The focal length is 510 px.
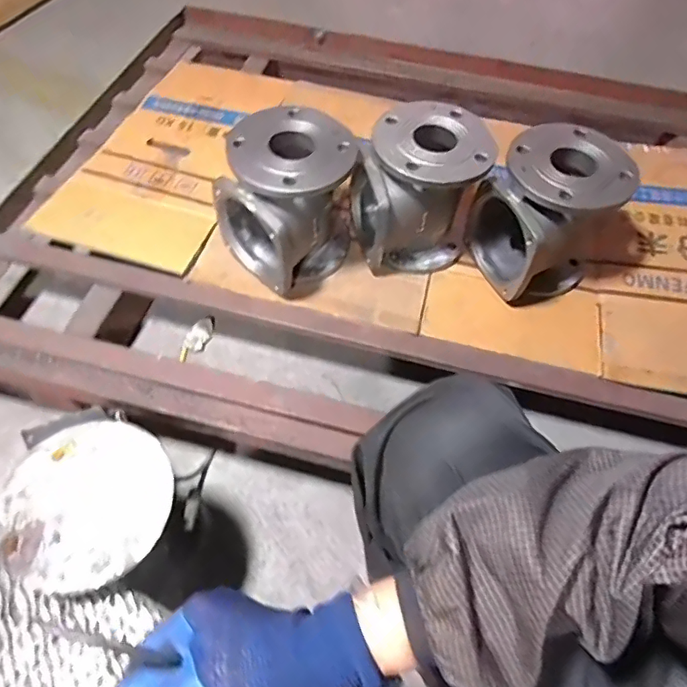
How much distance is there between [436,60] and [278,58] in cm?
38.1

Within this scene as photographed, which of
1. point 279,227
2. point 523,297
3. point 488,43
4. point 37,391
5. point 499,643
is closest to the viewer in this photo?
point 499,643

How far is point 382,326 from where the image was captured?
2.610 feet

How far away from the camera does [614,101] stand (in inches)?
45.93

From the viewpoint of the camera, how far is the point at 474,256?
88.0 cm

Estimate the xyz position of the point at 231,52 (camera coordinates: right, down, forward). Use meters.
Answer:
(-0.269, -0.696, 1.228)

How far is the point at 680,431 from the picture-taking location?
768 mm

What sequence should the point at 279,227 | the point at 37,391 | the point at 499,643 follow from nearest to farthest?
the point at 499,643 → the point at 279,227 → the point at 37,391

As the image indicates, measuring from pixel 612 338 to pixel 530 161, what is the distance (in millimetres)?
310

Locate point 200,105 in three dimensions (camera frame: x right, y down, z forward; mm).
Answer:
(-290, -484, 1042)

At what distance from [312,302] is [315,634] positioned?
22.79 inches

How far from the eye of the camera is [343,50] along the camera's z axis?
123.9cm

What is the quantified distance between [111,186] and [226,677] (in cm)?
84.8

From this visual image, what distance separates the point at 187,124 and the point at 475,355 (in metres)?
0.717

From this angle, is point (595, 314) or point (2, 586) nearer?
point (2, 586)

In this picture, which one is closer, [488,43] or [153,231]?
[153,231]

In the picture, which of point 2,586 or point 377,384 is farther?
point 377,384

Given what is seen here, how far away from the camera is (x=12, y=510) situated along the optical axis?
504mm

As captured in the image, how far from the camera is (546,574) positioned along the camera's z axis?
25.1 centimetres

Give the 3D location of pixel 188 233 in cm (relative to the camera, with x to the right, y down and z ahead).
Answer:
(-26.7, -19.0, 88.3)

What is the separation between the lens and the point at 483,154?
731mm

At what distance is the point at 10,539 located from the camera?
491 millimetres

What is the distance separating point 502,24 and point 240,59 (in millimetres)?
900
